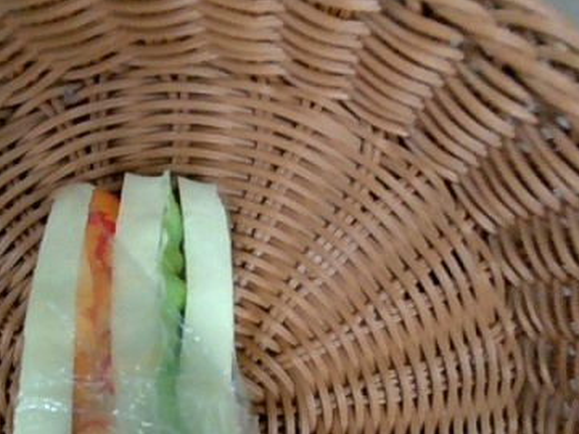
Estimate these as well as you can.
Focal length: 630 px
[request] From the camera, how far is the spot at pixel <69, 77>, in cm?
[reply] 17.6 cm.
[request] Is the spot at pixel <174, 290> less than 9 cm from the camera? Write 1 for yes and 0 for no.
[reply] 0
[request] Check if the spot at pixel <95, 384> is closer to camera than the spot at pixel <205, 222>. Write 1 for yes and 0 for no.
[reply] 1
[request] The spot at pixel <208, 413> is how far from the camera, in cm?
[reply] 13.5 cm.
[request] Could you work out the distance between the spot at pixel <174, 290> and the spot at pixel <69, 77>, in cm?
[reply] 7.2 cm.
[request] Is the spot at pixel <153, 147> less than 10 cm from the camera? Write 1 for yes and 0 for no.
[reply] 0
[request] So how far away from us is the spot at pixel <338, 331> in this picture, in cm?
[reply] 20.1 cm.
